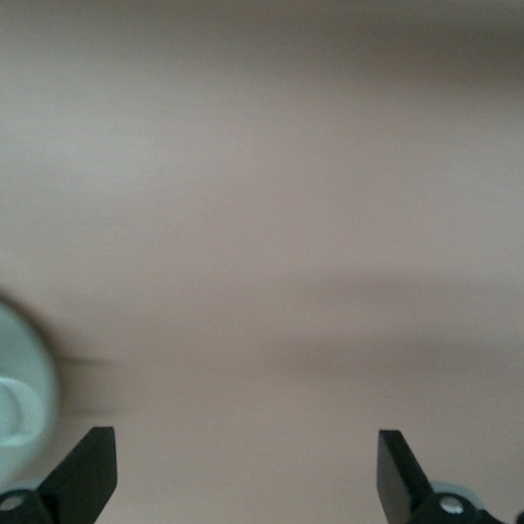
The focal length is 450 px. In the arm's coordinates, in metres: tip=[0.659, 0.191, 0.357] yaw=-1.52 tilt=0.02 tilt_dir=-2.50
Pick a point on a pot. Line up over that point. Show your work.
Pot: pixel (7, 369)
Spot straight below the gripper: (265, 289)
Error right in the picture ≈ -0.266 m
Error up in the picture ≈ -0.067 m
Picture right, in the arm's axes = (cos(yaw), sin(yaw)) = (cos(-1.52), sin(-1.52)) = (0.051, -0.999)
Picture up, in the arm's axes = (-sin(yaw), cos(yaw)) = (0.999, 0.051)
Move = error right · picture right + error up · picture up = -0.266 · (0.051, -0.999) + (-0.067) · (0.999, 0.051) = (-0.080, 0.262) m
Target = tip + move = (0.659, 0.191) + (-0.080, 0.262) = (0.579, 0.453) m
Distance to move = √((-0.080)² + 0.262²) = 0.274 m
Lined up before moving (within 0.02 m)? 0.274 ≥ 0.02, so no
